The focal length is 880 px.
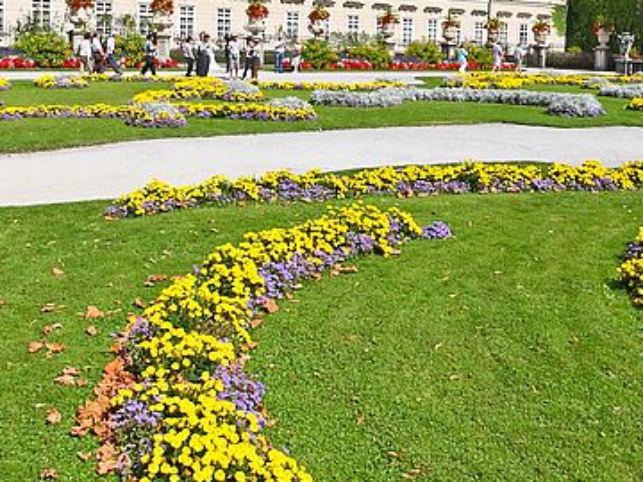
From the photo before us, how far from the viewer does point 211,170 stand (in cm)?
1244

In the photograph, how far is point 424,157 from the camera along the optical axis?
45.9 feet

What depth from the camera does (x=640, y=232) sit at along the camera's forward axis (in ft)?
28.1

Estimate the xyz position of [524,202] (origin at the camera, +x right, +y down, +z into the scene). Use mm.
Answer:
(2402, -471, 10375)

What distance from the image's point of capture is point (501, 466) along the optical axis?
4.53 m

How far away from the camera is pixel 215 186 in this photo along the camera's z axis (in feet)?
32.7

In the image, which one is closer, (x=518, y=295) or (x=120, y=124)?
(x=518, y=295)

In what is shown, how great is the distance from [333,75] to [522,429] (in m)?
32.4

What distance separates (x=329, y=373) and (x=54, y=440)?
1.68m

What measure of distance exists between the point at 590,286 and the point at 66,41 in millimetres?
36600

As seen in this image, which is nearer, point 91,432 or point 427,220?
point 91,432

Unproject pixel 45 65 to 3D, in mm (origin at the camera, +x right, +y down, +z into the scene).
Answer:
(-11578, -7446, 36796)

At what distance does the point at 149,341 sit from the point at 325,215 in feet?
11.7

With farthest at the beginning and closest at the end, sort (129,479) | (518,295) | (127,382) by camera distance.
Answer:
(518,295)
(127,382)
(129,479)

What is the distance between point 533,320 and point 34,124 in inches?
506

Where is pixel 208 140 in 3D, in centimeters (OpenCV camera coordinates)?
(-202, -183, 1570)

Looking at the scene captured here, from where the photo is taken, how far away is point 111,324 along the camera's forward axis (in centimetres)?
624

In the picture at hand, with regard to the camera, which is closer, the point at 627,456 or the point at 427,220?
the point at 627,456

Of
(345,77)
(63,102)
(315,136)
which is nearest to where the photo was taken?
(315,136)

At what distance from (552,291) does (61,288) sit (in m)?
3.86

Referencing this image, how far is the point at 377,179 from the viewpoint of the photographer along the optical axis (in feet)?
34.6

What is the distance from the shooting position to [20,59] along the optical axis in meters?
37.0

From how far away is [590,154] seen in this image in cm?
1472
